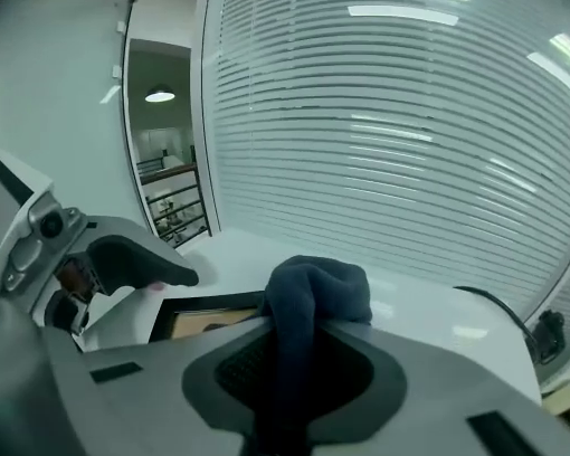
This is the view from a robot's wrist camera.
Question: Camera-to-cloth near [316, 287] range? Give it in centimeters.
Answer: 9.7

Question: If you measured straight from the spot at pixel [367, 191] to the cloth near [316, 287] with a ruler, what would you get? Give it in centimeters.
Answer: 29.2

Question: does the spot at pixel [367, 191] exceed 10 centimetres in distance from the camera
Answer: yep

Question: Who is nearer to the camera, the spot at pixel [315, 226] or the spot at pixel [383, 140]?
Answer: spot at pixel [383, 140]

